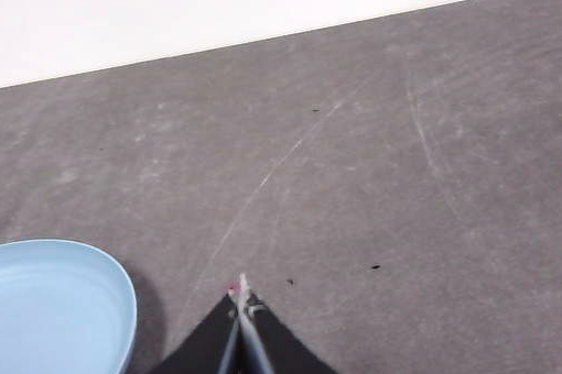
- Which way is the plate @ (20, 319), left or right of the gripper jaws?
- left
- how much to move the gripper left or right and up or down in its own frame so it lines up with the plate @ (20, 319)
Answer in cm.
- left 13.9 cm, down 10.7 cm
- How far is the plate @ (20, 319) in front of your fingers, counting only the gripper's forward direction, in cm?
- 15.3 cm
